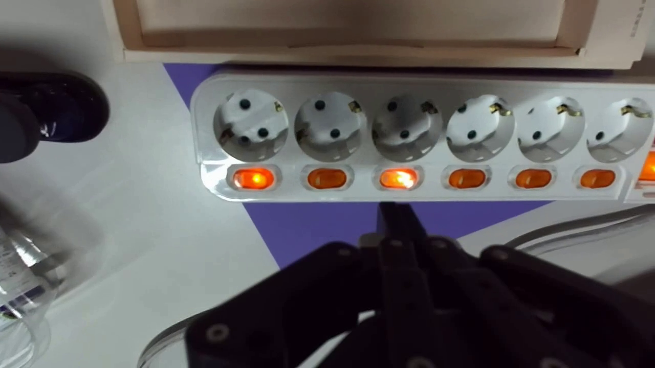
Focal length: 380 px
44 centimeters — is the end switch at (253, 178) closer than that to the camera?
Yes
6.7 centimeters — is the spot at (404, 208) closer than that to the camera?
No
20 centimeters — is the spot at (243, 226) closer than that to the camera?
No
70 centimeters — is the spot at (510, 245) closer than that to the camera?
Yes
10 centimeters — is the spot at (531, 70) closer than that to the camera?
No
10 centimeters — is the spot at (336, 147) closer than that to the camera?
No
